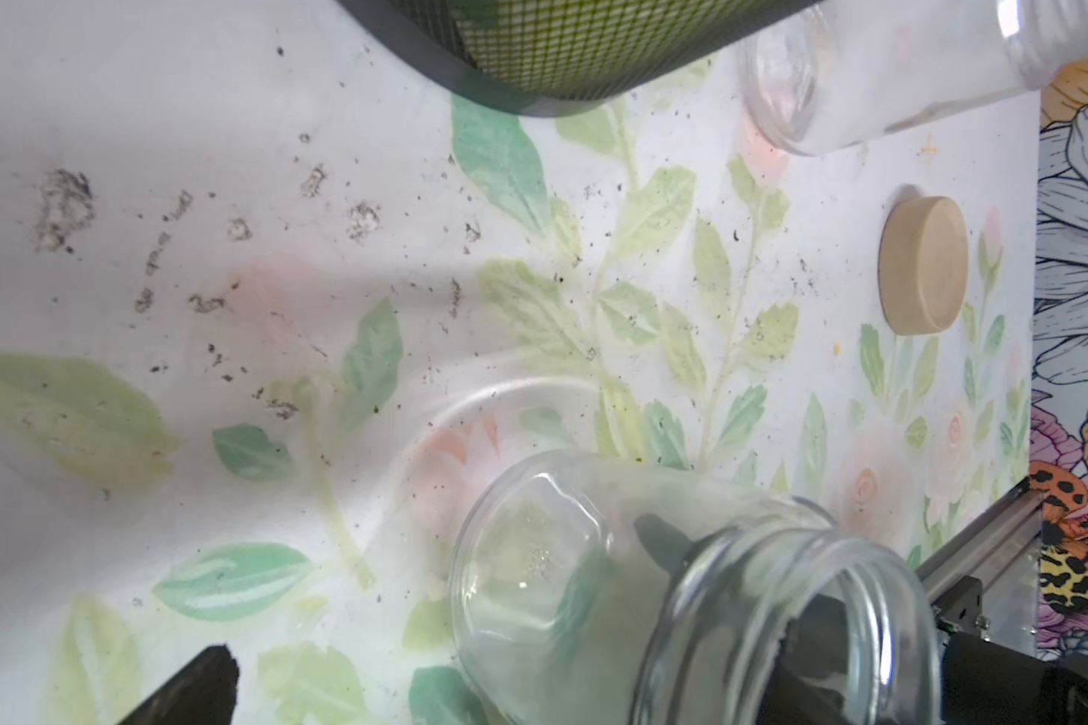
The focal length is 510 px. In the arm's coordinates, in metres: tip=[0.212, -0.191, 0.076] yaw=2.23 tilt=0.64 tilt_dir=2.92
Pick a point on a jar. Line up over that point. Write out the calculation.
Jar: pixel (961, 31)
Going straight down, the gripper lands at: (375, 549)
Offset right in the image: about 0.193 m
Offset up in the image: about 0.162 m
Image right, in the arm's axes = (cos(yaw), sin(yaw)) = (cos(2.23), sin(2.23)) = (-0.612, 0.790)
Image up, in the arm's axes = (-sin(yaw), cos(yaw)) = (-0.790, -0.612)
Move = offset right * image right + offset up * image up = 0.193 * (-0.612, 0.790) + 0.162 * (-0.790, -0.612) = (-0.246, 0.053) m
Target = tip + move = (0.212, -0.191) + (-0.246, 0.053) = (-0.034, -0.138) m
Distance to move = sqrt((-0.246)^2 + 0.053^2) = 0.252 m
Lined up to begin with (within 0.02 m)? 0.252 >= 0.02, so no
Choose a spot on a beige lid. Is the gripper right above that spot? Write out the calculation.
Beige lid: pixel (926, 234)
Going straight down, the gripper lands at: (375, 549)
Offset right in the image: about 0.345 m
Offset up in the image: about 0.122 m
Image right, in the arm's axes = (cos(yaw), sin(yaw)) = (cos(2.23), sin(2.23)) = (-0.612, 0.790)
Image up, in the arm's axes = (-sin(yaw), cos(yaw)) = (-0.790, -0.612)
Move = offset right * image right + offset up * image up = 0.345 * (-0.612, 0.790) + 0.122 * (-0.790, -0.612) = (-0.308, 0.198) m
Target = tip + move = (0.212, -0.191) + (-0.308, 0.198) = (-0.096, 0.007) m
Distance to move = sqrt((-0.308)^2 + 0.198^2) = 0.366 m
Lined up (within 0.02 m)? 0.366 >= 0.02, so no
